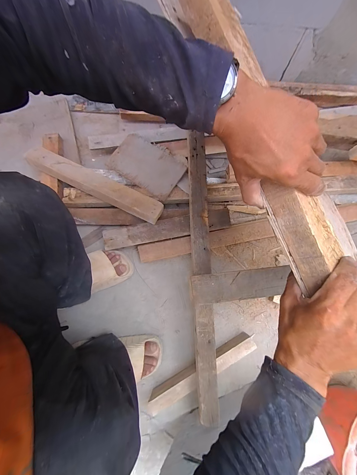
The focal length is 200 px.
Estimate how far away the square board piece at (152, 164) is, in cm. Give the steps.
Endpoints: (119, 145), (177, 183)
Actual span ~ 24.7 cm
Apparent span = sqrt((177 - 119)**2 + (183 - 145)**2) = 69 px
Distance from the camera = focal length * actual span / apparent span = 200 * 24.7 / 69 = 71.6 cm
